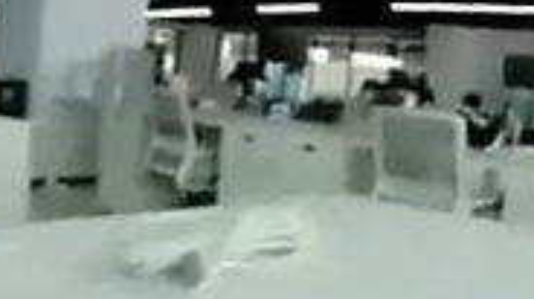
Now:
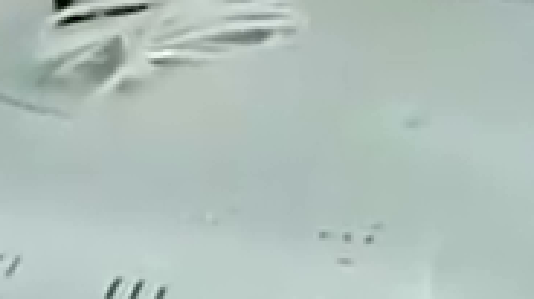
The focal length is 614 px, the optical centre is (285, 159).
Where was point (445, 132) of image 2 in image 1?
out of view
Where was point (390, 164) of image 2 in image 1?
out of view
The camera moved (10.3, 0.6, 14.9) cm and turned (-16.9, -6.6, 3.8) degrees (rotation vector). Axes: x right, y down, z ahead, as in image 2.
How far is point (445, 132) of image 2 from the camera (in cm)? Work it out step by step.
In image 1: out of view, so can't triangulate
Depth ≈ 34.4 cm
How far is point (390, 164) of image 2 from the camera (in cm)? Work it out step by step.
In image 1: out of view, so can't triangulate
Depth ≈ 30.5 cm
